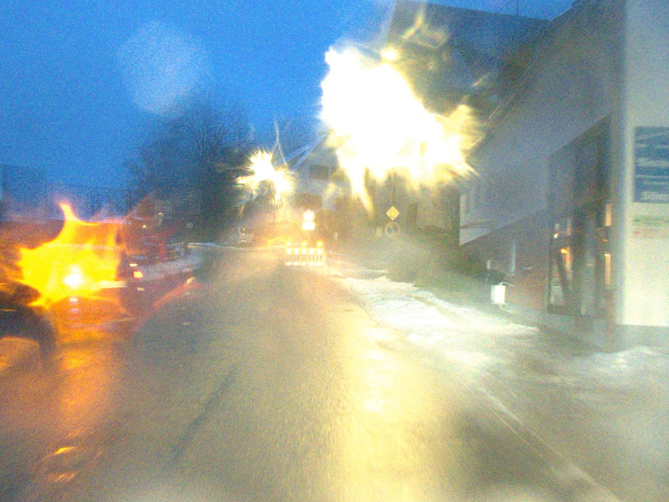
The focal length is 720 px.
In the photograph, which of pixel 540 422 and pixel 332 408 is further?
pixel 332 408

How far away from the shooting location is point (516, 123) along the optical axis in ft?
58.4

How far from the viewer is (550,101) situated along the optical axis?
48.6 feet

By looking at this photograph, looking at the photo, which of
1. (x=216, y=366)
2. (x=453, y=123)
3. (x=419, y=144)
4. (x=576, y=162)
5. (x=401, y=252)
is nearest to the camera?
(x=216, y=366)

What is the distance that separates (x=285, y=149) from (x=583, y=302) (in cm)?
2691

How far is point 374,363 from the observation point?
31.8 feet

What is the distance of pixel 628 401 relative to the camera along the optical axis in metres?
7.51

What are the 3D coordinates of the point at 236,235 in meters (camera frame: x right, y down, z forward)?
(-10.07, -1.49, 73.87)

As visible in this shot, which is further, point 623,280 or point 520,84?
point 520,84

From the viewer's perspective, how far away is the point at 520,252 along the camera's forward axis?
17242mm

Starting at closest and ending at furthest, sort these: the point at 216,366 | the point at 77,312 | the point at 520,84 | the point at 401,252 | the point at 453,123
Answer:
the point at 216,366 < the point at 77,312 < the point at 520,84 < the point at 401,252 < the point at 453,123

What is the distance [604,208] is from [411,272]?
13.9 m

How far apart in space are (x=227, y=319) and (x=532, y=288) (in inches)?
267

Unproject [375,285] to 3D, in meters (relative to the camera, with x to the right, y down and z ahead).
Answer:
(1.38, 1.12, 24.24)

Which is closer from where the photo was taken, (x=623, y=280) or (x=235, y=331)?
(x=623, y=280)

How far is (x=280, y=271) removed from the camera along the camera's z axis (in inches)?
1498

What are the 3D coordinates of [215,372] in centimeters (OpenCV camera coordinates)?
(-145, 141, 874)

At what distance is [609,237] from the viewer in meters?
11.0

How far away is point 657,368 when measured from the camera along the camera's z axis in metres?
9.06

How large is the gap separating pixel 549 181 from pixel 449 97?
17753 millimetres

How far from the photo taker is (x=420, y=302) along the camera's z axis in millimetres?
17708

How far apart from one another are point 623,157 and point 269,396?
6.40m

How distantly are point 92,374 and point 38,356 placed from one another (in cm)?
178
